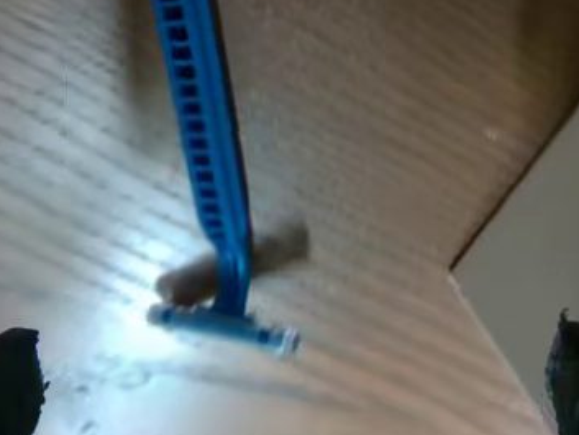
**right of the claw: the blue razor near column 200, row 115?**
No

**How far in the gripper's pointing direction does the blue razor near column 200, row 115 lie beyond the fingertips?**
Approx. 5 centimetres

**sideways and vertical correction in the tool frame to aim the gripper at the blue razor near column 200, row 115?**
Left 2 centimetres, up 3 centimetres

